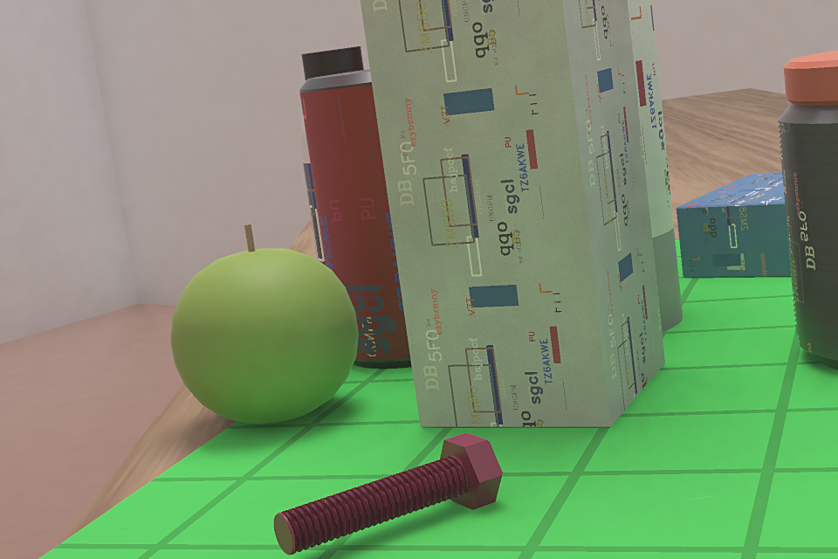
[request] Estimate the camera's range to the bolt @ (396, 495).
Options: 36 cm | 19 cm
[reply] 36 cm
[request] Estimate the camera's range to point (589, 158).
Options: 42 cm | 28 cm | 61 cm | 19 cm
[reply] 42 cm
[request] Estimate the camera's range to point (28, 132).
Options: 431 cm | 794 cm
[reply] 431 cm
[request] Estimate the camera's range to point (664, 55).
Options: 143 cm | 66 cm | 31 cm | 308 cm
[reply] 308 cm
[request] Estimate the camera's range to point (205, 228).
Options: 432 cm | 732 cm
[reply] 432 cm
